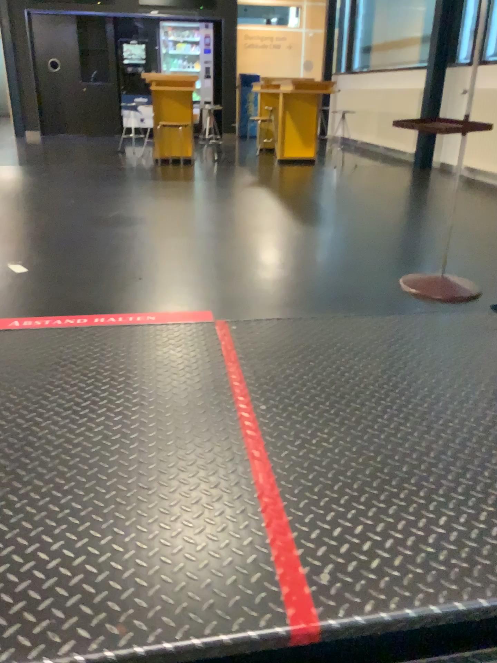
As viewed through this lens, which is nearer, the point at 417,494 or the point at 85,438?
the point at 417,494

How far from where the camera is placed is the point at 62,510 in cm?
111

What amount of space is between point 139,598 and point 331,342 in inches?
45.3

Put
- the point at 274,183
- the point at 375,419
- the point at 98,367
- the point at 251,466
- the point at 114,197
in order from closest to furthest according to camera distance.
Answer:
the point at 251,466 < the point at 375,419 < the point at 98,367 < the point at 114,197 < the point at 274,183

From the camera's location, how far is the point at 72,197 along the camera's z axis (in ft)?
13.8

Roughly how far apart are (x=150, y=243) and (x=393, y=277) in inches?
52.4

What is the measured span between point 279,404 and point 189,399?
25 cm

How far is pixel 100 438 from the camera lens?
4.41ft

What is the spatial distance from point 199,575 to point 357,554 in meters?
0.30

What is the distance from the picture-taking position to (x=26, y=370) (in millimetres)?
1653

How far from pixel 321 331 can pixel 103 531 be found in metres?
1.13

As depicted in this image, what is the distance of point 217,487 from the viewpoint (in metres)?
1.19

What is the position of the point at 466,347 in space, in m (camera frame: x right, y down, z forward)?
(0.75, 0.08, 1.87)

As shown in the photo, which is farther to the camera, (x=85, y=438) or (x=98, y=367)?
(x=98, y=367)

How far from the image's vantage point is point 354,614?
910mm

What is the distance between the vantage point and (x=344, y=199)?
4273 mm

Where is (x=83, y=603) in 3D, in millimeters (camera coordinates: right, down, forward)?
(-275, 466, 909)

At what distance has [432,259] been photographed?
9.20 ft

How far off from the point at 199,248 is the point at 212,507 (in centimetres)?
198

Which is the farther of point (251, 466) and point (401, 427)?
point (401, 427)

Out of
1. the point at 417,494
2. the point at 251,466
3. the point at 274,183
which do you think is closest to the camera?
the point at 417,494

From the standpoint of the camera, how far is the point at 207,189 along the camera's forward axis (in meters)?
4.57

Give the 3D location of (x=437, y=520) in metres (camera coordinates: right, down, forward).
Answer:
(0.39, 0.40, 1.10)
